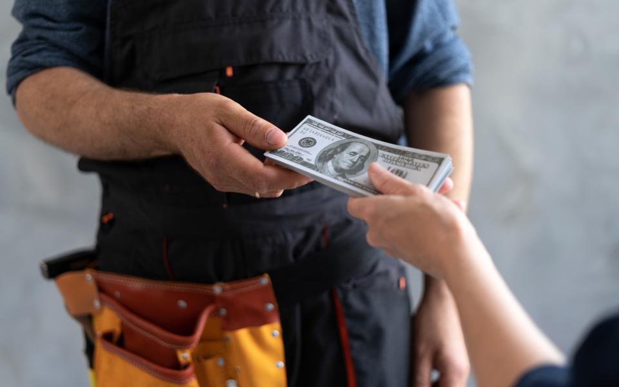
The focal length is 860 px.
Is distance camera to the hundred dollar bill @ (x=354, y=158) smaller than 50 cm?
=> No
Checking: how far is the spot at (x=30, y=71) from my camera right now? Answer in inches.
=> 32.2 in
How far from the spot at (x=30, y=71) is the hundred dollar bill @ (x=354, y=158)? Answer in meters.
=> 0.335 m
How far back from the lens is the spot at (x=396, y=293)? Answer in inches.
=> 32.9 in
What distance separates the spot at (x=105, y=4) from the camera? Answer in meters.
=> 0.812 m
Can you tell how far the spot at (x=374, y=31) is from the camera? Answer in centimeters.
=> 81.5 cm
